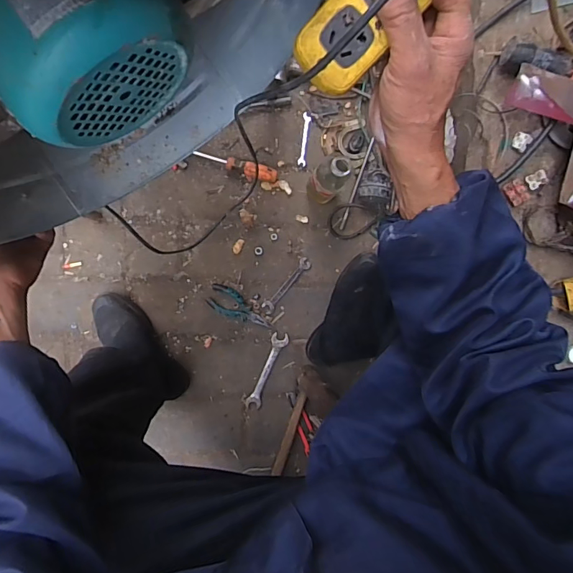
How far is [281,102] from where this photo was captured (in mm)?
926

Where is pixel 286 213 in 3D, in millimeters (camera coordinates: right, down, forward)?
(1, -160, 930)

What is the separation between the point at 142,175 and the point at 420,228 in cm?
32.7

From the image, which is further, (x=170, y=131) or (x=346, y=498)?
(x=170, y=131)

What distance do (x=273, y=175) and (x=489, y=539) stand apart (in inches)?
30.12

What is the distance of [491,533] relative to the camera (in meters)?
0.258

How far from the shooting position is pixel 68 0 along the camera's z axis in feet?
0.769

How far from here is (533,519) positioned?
247 mm

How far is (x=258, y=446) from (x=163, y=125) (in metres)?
0.716

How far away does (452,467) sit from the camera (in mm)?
333

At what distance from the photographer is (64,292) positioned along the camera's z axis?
2.990 feet

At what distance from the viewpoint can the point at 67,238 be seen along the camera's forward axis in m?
0.903

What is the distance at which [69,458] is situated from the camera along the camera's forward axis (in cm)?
37.7

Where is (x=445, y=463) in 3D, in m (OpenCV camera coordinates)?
(0.129, 0.144, 0.345)

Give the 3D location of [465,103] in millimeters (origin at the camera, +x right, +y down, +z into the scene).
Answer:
(359, -366, 849)

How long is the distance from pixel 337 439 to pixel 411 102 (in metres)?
0.381

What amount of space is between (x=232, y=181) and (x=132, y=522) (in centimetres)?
66.4

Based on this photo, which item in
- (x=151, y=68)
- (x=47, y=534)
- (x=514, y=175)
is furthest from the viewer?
(x=514, y=175)

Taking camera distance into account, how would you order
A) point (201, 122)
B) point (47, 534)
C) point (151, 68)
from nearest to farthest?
point (151, 68) → point (47, 534) → point (201, 122)

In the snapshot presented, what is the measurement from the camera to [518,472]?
0.311 m

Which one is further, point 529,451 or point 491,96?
point 491,96

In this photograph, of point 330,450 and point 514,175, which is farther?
point 514,175

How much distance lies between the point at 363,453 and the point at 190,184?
0.656m
